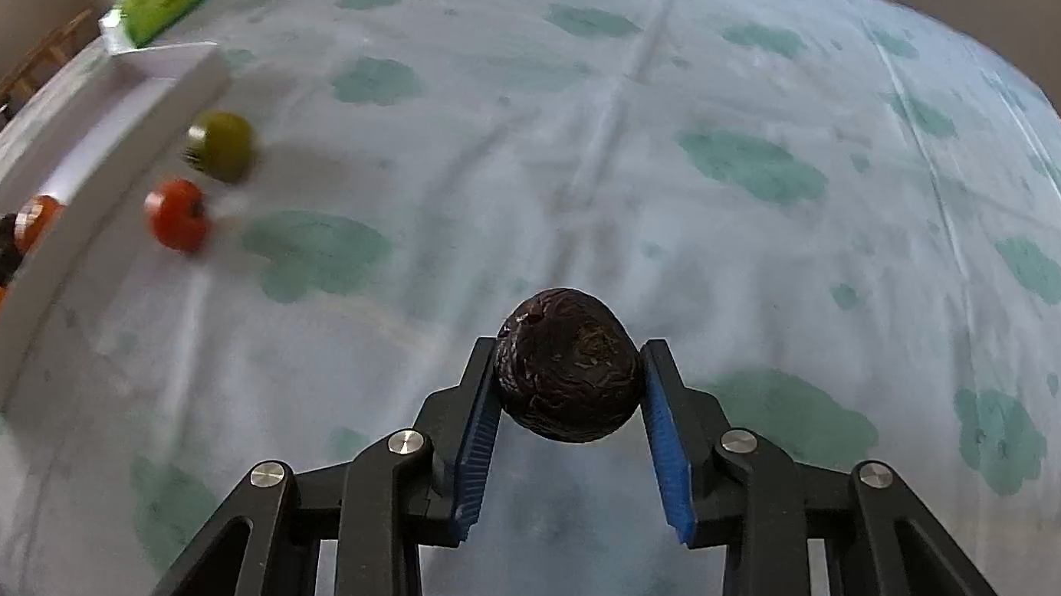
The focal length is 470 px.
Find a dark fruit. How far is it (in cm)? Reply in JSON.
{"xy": [570, 381], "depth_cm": 10.2}
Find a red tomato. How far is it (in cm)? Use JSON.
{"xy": [179, 221], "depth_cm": 15.0}
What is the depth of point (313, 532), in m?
0.06
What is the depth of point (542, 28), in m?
0.28
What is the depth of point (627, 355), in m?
0.11
